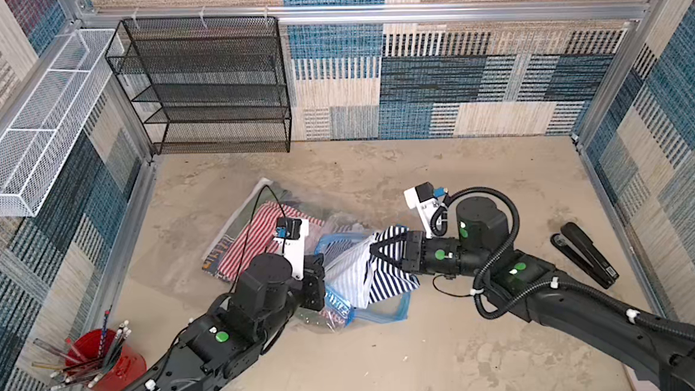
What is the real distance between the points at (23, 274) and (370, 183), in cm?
73.6
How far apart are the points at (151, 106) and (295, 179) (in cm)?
41.4
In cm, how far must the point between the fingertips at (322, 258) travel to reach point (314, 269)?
9.9
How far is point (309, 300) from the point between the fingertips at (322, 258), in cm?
10.4
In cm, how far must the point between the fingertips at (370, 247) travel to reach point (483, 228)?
21.6
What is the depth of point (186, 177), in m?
1.169
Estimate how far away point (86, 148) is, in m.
0.993
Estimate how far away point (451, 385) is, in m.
0.845
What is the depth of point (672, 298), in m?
0.944
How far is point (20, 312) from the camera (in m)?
0.784
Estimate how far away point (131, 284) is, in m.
0.986
